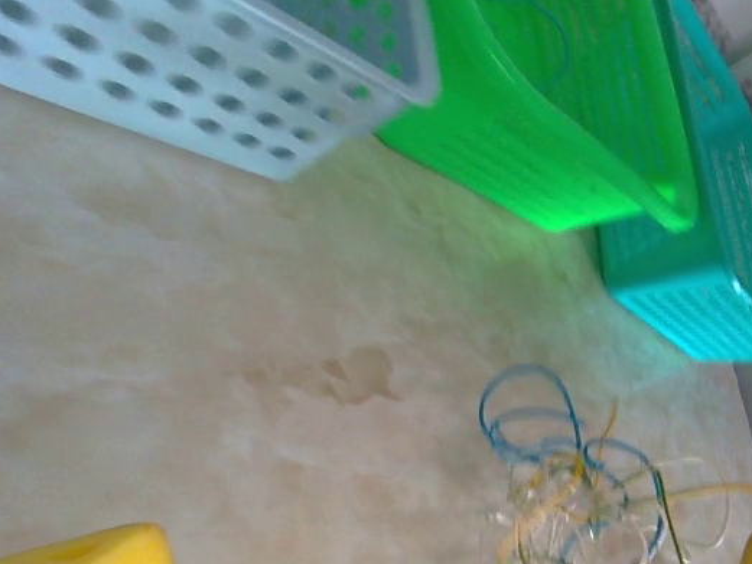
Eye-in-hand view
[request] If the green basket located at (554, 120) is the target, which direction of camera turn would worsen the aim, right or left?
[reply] left
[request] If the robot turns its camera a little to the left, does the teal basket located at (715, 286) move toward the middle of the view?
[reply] no
